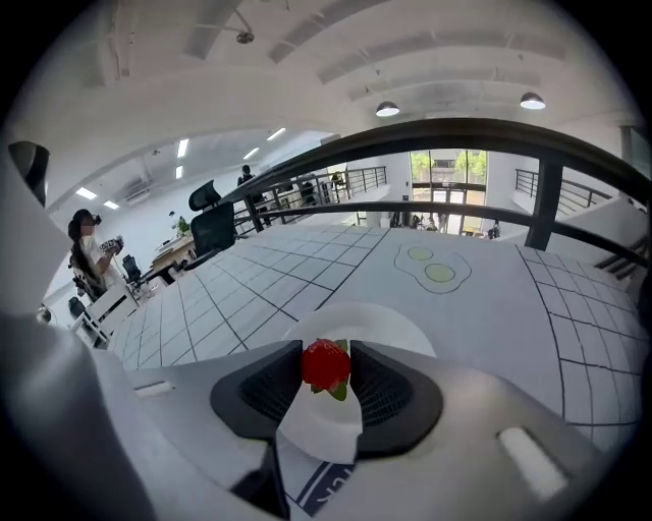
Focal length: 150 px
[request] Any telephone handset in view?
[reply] No
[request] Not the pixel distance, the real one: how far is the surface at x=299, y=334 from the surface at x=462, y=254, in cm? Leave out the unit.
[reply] 29.1
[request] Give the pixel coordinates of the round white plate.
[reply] x=378, y=323
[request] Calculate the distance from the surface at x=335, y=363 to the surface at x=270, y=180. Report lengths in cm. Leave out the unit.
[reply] 82.0
